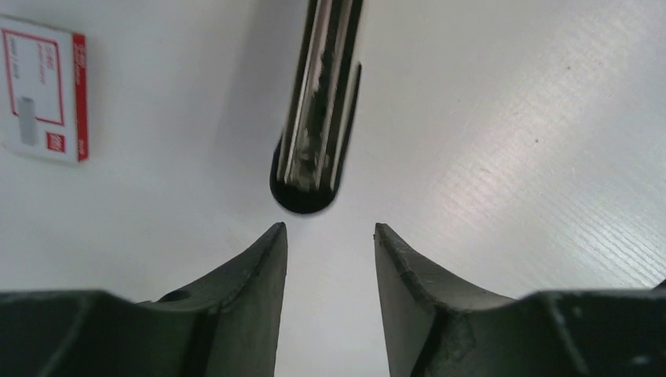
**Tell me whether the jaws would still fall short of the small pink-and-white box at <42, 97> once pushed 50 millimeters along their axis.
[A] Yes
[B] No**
[A]

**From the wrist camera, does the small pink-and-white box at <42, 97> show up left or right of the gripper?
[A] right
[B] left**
[B]

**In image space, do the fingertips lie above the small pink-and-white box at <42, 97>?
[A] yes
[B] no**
[B]

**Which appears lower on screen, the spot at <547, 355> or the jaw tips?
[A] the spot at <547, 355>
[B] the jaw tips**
[A]

